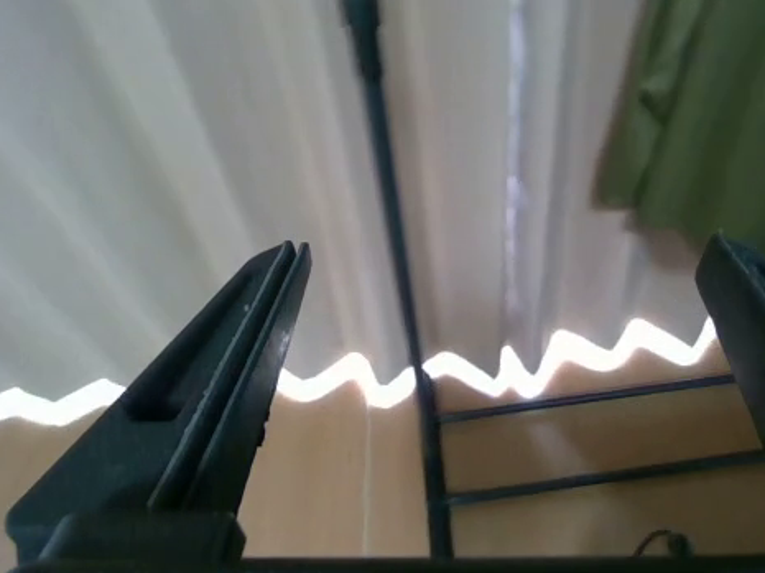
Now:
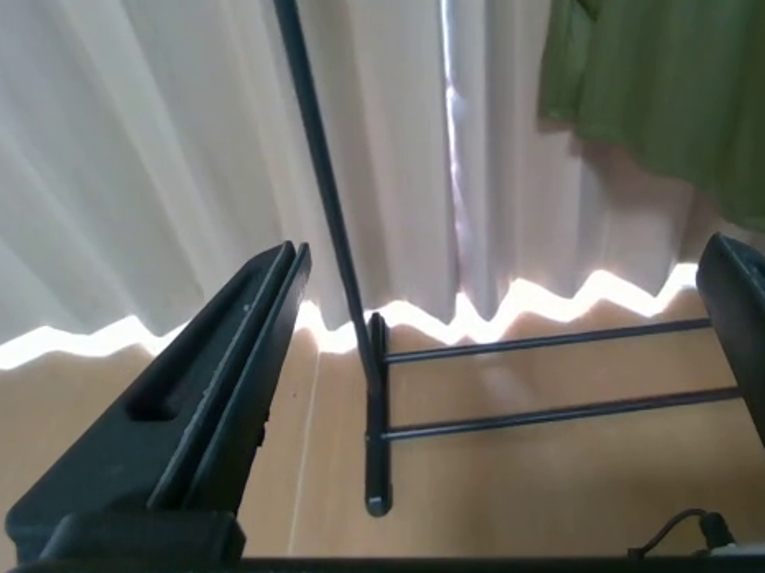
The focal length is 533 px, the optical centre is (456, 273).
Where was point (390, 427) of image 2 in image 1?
[447, 491]
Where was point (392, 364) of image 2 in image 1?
[444, 424]
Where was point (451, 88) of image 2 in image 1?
[513, 181]
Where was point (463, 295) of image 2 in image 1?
[509, 348]
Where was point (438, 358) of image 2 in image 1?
[488, 416]
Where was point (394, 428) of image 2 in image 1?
[451, 493]
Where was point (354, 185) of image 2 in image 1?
[409, 261]
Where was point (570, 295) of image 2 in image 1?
[610, 346]
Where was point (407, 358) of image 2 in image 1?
[458, 417]
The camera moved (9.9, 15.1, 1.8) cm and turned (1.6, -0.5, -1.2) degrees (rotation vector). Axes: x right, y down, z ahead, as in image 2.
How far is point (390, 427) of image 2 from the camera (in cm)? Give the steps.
Match in image 1: (447, 491)
Lens distortion: small
Corrected for the turn = (447, 491) rotated by (-1.6, 0.5, 1.2) degrees = (447, 508)
Disparity in y = 508 - 427 = 81 px
Pixels from centre = 508 - 273 = 235 px
Depth = (focal length × move down - pixels from centre × move ahead) / disparity = (533 × 15.1 - 235 × 1.8) / 81 = (8048.3 - 423) / 81 = 7625.3 / 81 = 94.1 cm
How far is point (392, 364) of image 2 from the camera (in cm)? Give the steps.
Match in image 1: (444, 424)
Lens distortion: small
Corrected for the turn = (444, 424) rotated by (-1.6, 0.5, 1.2) degrees = (445, 440)
Disparity in y = 440 - 364 = 76 px
Pixels from centre = 440 - 273 = 167 px
Depth = (focal length × move down - pixels from centre × move ahead) / disparity = (533 × 15.1 - 167 × 1.8) / 76 = (8048.3 - 300.6) / 76 = 7747.7 / 76 = 101.9 cm
